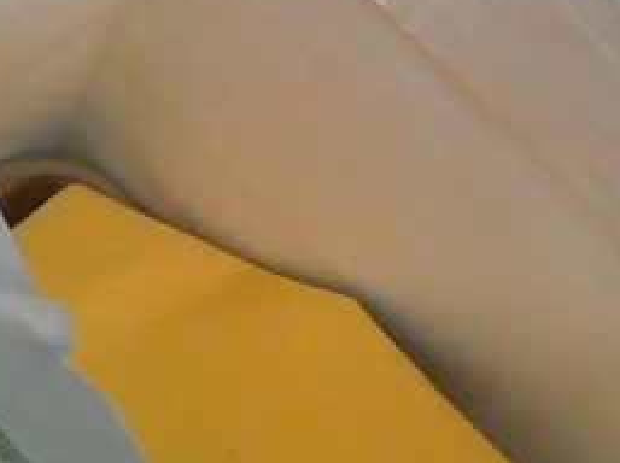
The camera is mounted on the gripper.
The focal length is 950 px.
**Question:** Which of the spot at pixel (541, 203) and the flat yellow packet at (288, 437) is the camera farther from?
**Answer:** flat yellow packet at (288, 437)

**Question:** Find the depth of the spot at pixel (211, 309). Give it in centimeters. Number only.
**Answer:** 31.1

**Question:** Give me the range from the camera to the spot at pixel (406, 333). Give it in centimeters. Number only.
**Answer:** 31.1

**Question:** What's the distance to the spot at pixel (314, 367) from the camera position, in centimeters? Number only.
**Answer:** 30.1

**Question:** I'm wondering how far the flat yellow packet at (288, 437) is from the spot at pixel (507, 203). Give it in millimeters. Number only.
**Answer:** 100

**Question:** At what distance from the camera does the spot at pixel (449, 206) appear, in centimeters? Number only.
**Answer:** 25.8

